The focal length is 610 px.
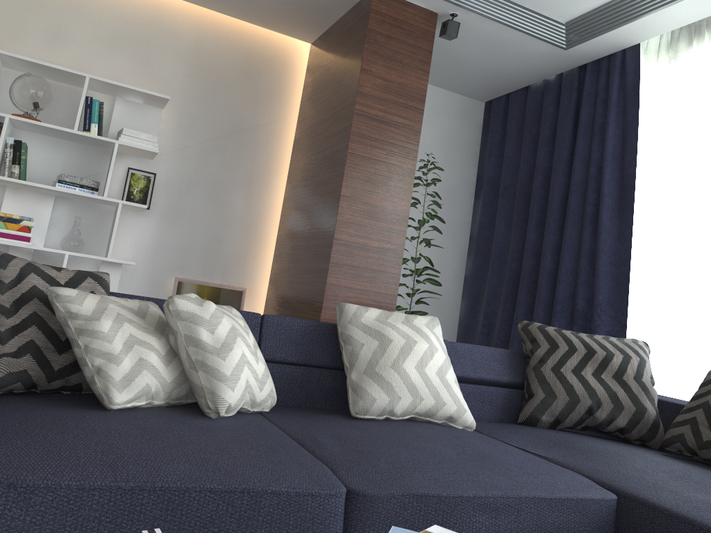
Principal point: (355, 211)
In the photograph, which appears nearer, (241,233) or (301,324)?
(301,324)

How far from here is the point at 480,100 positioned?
518 centimetres

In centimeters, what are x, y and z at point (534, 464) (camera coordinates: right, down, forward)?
(53, 75, 181)

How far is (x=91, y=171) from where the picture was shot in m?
3.98

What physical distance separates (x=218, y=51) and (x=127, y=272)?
5.50ft

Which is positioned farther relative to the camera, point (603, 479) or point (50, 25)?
point (50, 25)

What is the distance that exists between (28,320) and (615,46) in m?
3.63

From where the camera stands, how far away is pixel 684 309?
3.28 m

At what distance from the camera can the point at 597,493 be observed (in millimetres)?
1661

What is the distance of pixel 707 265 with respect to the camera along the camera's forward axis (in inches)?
127

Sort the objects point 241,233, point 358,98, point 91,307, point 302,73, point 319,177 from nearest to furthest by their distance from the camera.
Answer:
point 91,307 < point 358,98 < point 319,177 < point 241,233 < point 302,73

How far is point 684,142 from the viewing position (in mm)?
3535

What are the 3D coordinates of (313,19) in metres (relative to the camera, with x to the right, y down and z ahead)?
(-0.29, -1.31, 4.17)

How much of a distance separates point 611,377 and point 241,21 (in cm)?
342

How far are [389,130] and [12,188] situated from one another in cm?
233

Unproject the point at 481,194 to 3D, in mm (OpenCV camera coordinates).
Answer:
(1030, -140, 5010)

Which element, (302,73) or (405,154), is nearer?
(405,154)

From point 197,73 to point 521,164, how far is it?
2.45 m

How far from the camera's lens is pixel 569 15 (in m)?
3.61

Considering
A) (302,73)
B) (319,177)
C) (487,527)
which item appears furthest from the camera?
(302,73)

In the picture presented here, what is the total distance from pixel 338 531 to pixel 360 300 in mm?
2139

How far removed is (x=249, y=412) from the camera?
1923 mm

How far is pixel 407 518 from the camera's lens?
4.56 ft
